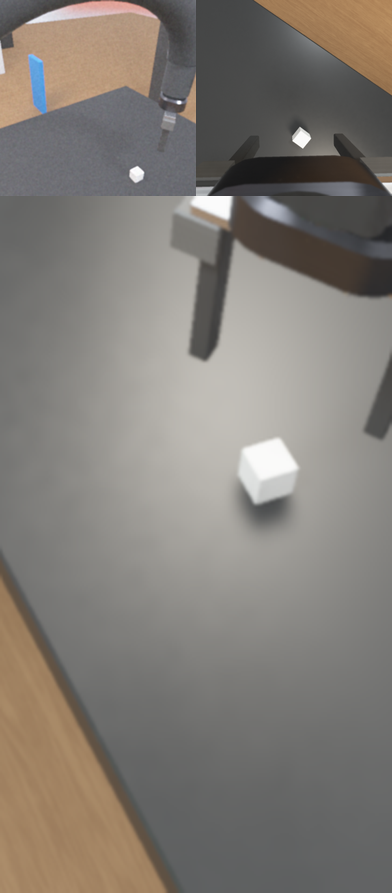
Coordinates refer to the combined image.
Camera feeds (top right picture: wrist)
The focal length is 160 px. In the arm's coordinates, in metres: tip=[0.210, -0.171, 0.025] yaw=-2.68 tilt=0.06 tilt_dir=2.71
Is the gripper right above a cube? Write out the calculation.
Cube: pixel (301, 137)
Spot straight below the gripper: (292, 113)
Error right in the picture ≈ 0.012 m
Error up in the picture ≈ -0.037 m
Picture right, in the arm's axes = (cos(yaw), sin(yaw)) = (cos(-2.68), sin(-2.68)) = (-0.895, -0.445)
Picture up, in the arm's axes = (-sin(yaw), cos(yaw)) = (0.445, -0.895)
Move = error right × picture right + error up × picture up = 0.012 × (-0.895, -0.445) + (-0.037) × (0.445, -0.895) = (-0.027, 0.028) m
Target = tip + move = (0.210, -0.171) + (-0.027, 0.028) = (0.183, -0.143) m
Distance to move = √((-0.027)² + 0.028²) = 0.039 m
Lined up (within 0.02 m)? 0.039 ≥ 0.02, so no
